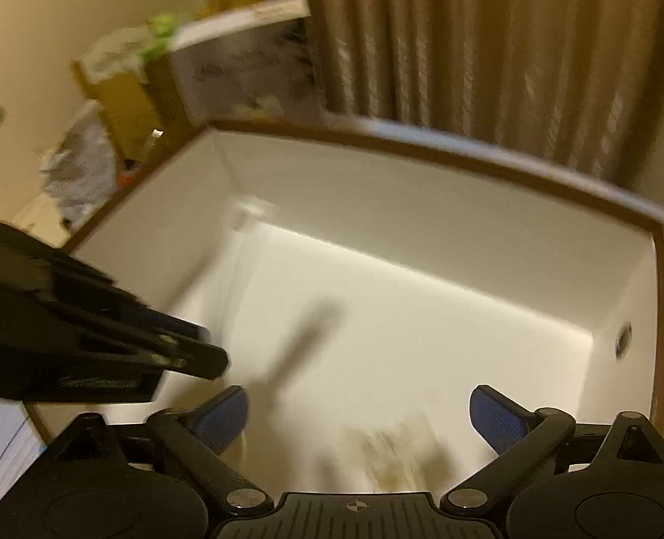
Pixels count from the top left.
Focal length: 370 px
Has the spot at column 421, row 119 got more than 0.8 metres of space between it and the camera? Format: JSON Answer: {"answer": true}
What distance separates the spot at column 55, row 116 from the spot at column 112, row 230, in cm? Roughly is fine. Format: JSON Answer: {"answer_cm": 145}
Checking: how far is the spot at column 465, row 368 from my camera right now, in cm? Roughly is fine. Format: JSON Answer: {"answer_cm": 24}
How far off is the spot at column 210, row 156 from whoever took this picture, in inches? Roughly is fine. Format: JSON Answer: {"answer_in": 12}
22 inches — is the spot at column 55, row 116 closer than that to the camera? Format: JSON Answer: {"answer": false}
